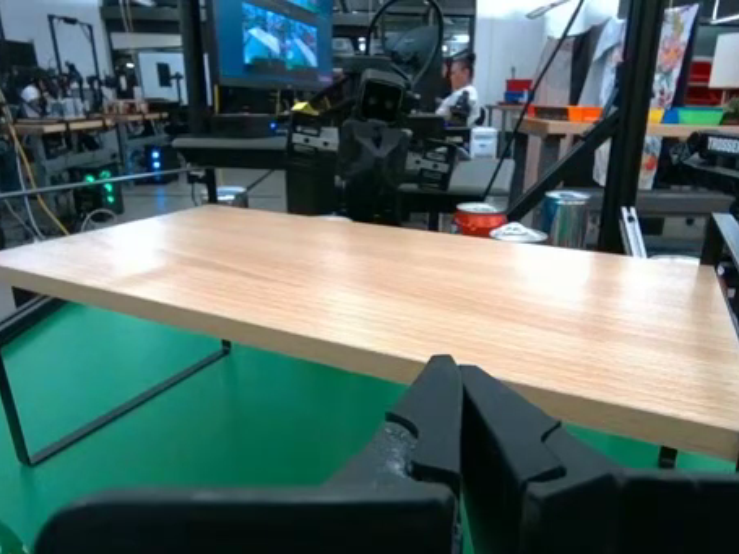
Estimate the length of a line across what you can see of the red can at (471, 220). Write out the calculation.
Real size ≈ 5.9 cm
Edges: (453, 220), (505, 220)
Apparent size = 505 − 453 = 52 px
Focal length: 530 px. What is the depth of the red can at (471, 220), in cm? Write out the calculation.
Distance = focal length × real size ÷ apparent size = 530 × 5.9 ÷ 52 = 60.1 cm
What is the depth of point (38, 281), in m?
0.29
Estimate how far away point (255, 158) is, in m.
1.33
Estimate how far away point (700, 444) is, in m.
0.17
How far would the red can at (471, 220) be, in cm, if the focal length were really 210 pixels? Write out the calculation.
Distance = focal length × real size ÷ apparent size = 210 × 5.9 ÷ 52 = 23.8 cm
